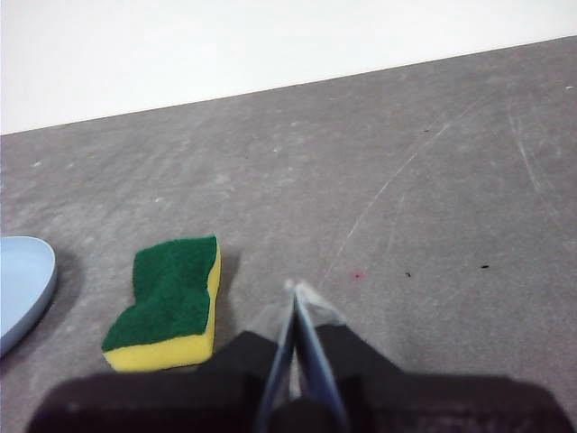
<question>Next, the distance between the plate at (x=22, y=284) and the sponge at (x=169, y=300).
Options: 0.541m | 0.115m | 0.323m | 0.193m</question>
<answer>0.193m</answer>
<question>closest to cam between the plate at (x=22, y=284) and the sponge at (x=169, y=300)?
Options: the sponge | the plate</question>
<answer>the sponge</answer>
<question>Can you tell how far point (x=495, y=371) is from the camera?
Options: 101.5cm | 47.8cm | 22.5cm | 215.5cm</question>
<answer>22.5cm</answer>
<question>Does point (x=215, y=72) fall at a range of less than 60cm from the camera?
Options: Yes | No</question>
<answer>No</answer>
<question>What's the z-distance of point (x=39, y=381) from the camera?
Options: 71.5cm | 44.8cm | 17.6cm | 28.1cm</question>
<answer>28.1cm</answer>
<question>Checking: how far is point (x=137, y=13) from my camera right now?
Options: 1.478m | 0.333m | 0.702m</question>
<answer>0.702m</answer>
